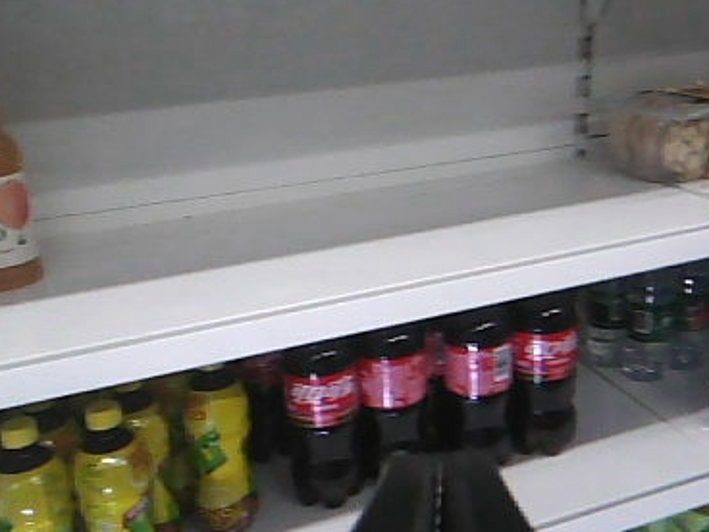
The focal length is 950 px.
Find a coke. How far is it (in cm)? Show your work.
Pixel: (546, 320)
Edge pixels: (516, 372), (575, 373)
Size in the image = √((575 − 516)² + (373 − 372)²) = 59 px
True size ≈ 6.9 cm
Depth = focal length × true size / size in the image = 950 × 6.9 / 59 = 111.1 cm
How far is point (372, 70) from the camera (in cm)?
112.0
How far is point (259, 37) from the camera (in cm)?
105.7
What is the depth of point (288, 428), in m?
1.044
